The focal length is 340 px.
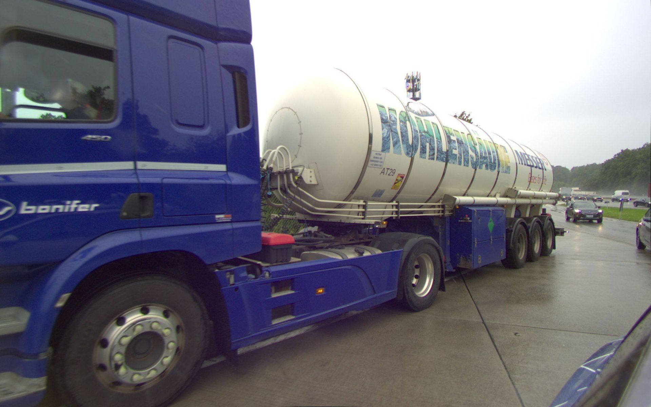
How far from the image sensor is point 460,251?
20.7ft

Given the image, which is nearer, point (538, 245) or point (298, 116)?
point (298, 116)

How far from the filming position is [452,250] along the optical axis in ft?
21.1

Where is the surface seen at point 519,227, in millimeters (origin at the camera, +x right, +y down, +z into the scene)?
(4536, 603, 7707)

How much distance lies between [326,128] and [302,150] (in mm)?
428

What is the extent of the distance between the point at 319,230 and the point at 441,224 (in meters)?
2.38

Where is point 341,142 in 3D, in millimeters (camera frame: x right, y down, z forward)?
(259, -685, 4166)

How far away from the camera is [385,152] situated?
4.51m

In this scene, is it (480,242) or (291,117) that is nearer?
(291,117)

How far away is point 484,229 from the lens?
642cm

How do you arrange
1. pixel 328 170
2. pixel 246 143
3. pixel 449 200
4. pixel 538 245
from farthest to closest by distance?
1. pixel 538 245
2. pixel 449 200
3. pixel 328 170
4. pixel 246 143

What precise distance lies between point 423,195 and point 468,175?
1.25 meters

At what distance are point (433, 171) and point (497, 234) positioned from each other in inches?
101

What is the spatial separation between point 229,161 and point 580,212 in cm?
3115

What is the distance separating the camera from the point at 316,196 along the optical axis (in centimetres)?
452

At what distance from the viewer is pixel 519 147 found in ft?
28.0

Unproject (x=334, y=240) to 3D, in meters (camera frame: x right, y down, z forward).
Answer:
(0.18, 0.56, 4.71)

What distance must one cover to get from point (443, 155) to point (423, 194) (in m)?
0.69

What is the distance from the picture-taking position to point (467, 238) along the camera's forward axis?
6.24 metres

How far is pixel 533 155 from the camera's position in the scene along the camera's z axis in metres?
9.23

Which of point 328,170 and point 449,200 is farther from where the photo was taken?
point 449,200

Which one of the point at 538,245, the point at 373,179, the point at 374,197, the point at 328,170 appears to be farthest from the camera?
the point at 538,245

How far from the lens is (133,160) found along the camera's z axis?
89.5 inches
